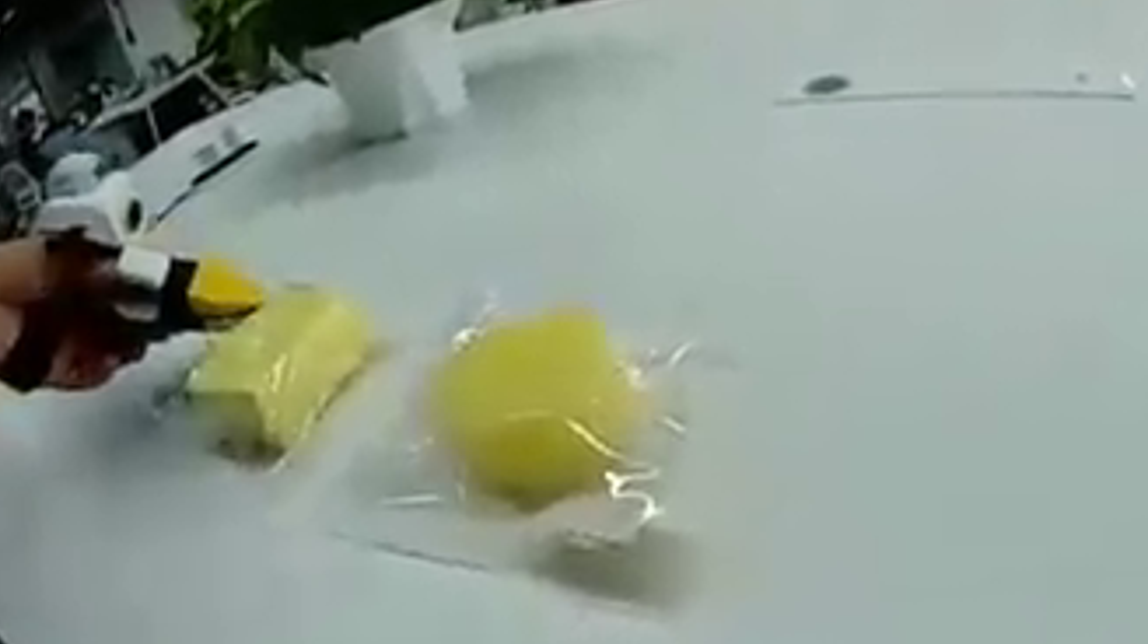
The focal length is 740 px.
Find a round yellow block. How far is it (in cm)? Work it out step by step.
Location: (540, 411)
Edges: (461, 460), (620, 358)
Size in pixels = √((620 − 461)² + (460 − 358)²) = 189 px
Physical size ≈ 7.4 cm
Distance = focal length × physical size / size in pixels = 740 × 7.4 / 189 = 29.0 cm
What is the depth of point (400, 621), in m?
0.25
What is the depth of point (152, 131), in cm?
436.8
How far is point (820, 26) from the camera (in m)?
0.71
